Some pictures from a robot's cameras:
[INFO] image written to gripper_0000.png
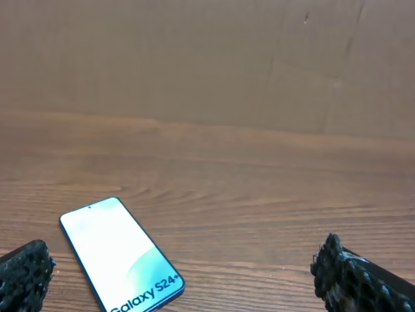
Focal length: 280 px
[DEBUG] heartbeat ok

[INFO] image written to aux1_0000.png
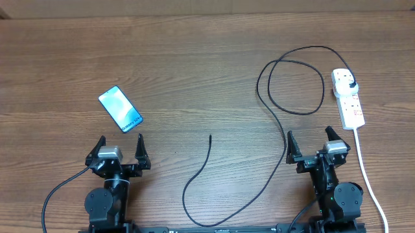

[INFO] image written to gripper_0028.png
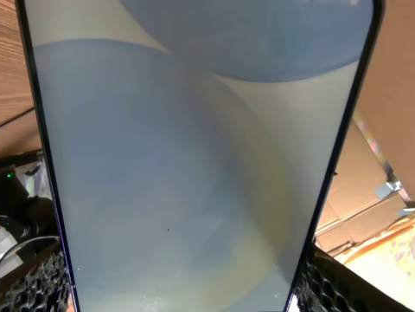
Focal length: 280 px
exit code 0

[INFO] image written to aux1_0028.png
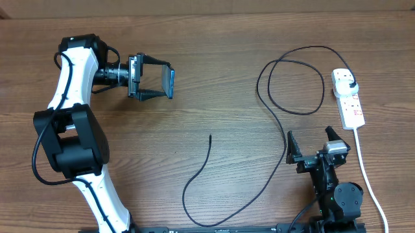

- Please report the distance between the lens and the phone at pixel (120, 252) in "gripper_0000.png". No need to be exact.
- 11 inches
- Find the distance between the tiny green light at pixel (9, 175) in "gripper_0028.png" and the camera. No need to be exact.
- 20 inches
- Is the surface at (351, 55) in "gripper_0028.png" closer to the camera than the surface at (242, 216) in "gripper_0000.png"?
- Yes
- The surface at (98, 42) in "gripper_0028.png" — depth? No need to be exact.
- 2 inches
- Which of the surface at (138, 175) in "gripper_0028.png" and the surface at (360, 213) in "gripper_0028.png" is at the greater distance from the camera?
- The surface at (360, 213) in "gripper_0028.png"
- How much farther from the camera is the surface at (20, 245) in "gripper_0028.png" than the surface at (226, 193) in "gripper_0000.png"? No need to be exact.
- 3 inches
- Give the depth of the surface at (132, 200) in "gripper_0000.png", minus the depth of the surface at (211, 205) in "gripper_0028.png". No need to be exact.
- 12 inches
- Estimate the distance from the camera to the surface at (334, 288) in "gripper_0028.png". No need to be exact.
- 3 inches
